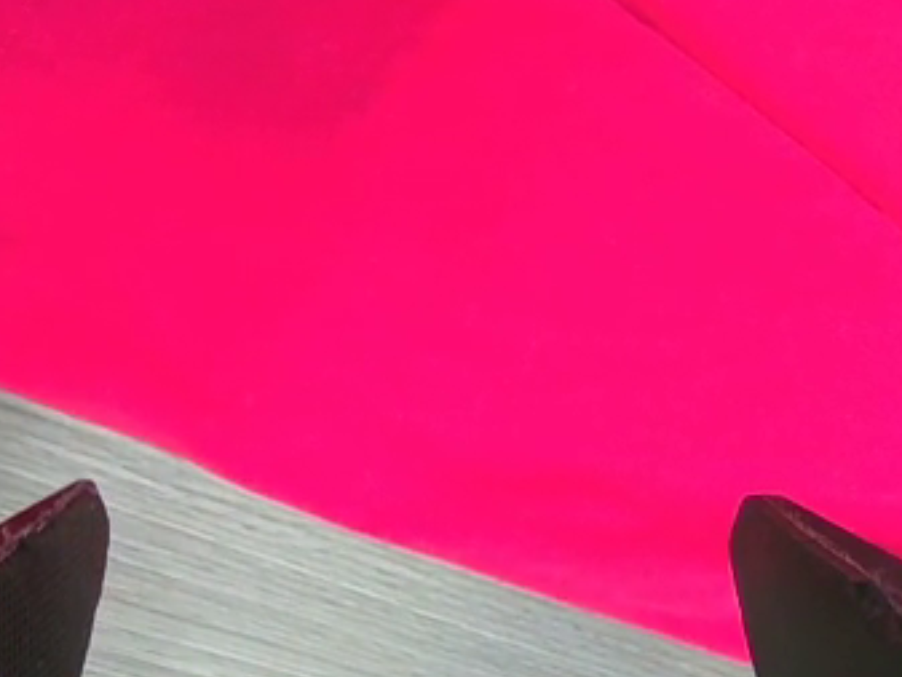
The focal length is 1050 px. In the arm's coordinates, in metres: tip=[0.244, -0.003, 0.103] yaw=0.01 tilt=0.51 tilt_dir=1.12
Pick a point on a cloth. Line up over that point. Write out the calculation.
Cloth: at (531, 145)
Going straight down, the gripper lands at: (330, 293)
Error right in the image ≈ 0.044 m
Error up in the image ≈ 0.031 m
Image right, in the arm's axes = (cos(yaw), sin(yaw)) = (cos(0.01), sin(0.01)) = (1.000, 0.010)
Image up, in the arm's axes = (-sin(yaw), cos(yaw)) = (-0.010, 1.000)
Move = error right × image right + error up × image up = 0.044 × (1.000, 0.010) + 0.031 × (-0.010, 1.000) = (0.044, 0.031) m
New position = tip + move = (0.244, -0.003) + (0.044, 0.031) = (0.288, 0.028) m
Length of the move = √(0.044² + 0.031²) = 0.054 m
Already lined up (within 0.02 m)? 0.054 ≥ 0.02, so no
